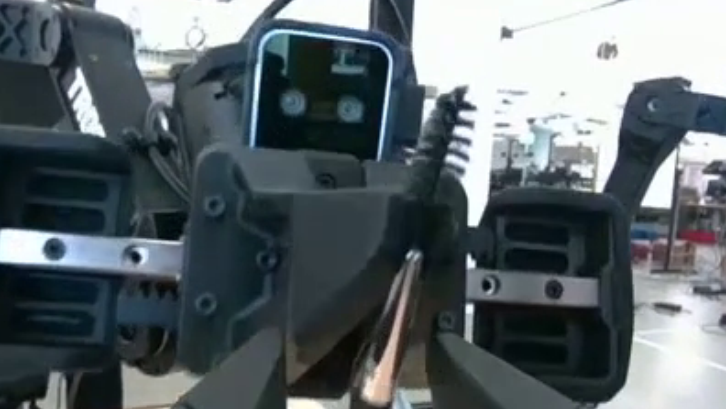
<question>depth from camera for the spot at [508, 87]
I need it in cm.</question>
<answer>around 508.5 cm</answer>
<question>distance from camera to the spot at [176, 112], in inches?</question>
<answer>around 10.1 in</answer>
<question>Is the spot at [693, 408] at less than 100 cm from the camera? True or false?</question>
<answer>false</answer>
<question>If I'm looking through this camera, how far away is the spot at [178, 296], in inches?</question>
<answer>around 6.0 in</answer>
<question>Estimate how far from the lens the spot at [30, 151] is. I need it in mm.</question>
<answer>around 147 mm</answer>
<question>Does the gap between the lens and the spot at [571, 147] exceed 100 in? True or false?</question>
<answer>true</answer>
